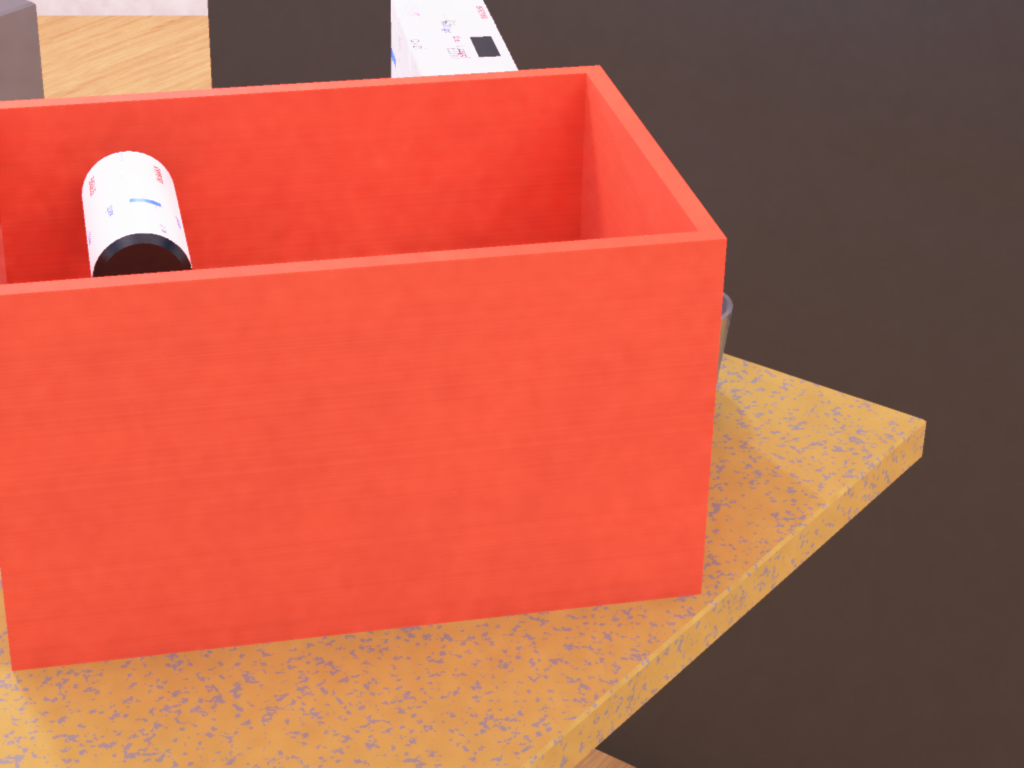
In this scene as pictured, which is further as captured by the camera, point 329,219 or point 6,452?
point 329,219

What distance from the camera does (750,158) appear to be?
1.81m

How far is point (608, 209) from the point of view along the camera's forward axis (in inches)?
51.18

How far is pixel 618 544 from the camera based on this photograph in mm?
1190

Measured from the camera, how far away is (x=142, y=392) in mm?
1082

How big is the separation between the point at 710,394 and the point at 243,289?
26.0 cm

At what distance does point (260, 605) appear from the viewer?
1157 mm

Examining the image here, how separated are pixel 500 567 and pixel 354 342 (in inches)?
6.50

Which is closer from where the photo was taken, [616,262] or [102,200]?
[616,262]

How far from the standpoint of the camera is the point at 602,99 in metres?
1.29

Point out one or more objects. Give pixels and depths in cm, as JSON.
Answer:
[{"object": "can", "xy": [133, 217], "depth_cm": 115.6}]

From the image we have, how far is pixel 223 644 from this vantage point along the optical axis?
116.4 cm

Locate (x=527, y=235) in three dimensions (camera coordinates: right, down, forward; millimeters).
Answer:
(10, -94, 1368)

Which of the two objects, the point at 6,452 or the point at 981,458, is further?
the point at 981,458

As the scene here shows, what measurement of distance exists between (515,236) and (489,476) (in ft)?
0.85

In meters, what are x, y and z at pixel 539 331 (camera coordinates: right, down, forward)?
(0.014, -0.027, 1.115)

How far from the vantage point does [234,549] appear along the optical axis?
1137mm

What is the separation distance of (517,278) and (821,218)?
2.448 ft
